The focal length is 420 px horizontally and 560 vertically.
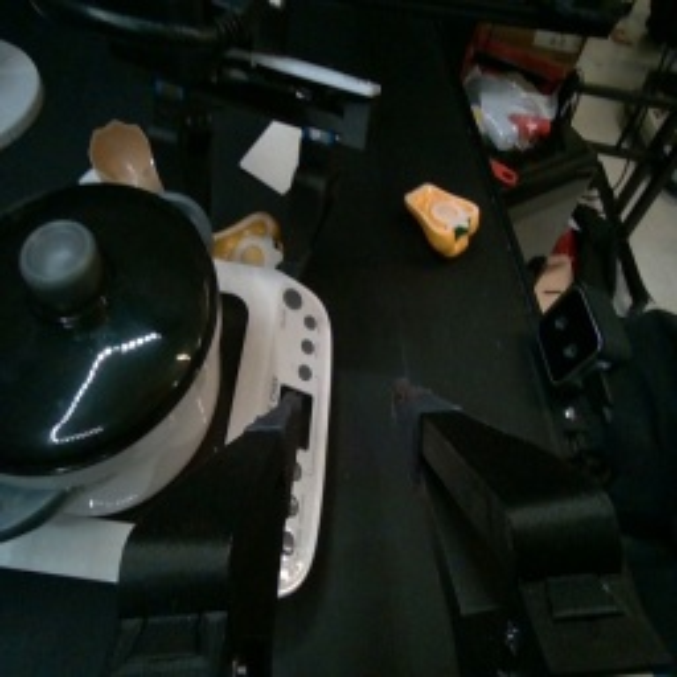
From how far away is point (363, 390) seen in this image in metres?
0.297

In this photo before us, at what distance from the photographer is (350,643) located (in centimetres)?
22.8

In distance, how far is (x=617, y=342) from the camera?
0.275 m

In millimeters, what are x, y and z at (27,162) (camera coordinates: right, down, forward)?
(-265, -114, 349)

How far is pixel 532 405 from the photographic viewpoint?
0.308m

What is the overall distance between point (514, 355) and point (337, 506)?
0.169 m

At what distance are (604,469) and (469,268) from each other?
154mm

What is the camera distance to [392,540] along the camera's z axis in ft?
0.837

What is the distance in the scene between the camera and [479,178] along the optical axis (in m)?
0.419

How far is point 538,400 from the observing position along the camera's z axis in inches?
12.20

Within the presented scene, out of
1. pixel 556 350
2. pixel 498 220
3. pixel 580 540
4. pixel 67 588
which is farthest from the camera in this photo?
pixel 498 220

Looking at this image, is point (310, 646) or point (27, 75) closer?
point (310, 646)

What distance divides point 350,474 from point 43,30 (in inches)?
18.70

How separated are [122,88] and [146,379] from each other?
0.344 m

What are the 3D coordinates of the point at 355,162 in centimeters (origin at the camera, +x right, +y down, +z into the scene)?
(1.6, -13.1, 40.4)

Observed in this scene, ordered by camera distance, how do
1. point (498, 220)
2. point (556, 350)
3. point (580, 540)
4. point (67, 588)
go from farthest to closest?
point (498, 220)
point (556, 350)
point (67, 588)
point (580, 540)

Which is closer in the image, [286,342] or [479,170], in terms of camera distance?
[286,342]

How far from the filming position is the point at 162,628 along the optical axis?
6.8 cm

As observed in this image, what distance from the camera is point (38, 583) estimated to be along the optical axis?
0.728 ft

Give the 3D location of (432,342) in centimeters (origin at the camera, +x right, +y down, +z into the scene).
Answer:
(7.2, 0.1, 32.2)

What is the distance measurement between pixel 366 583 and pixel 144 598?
19.6cm

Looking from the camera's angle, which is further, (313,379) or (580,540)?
(313,379)

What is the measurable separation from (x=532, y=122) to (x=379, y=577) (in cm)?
86.9
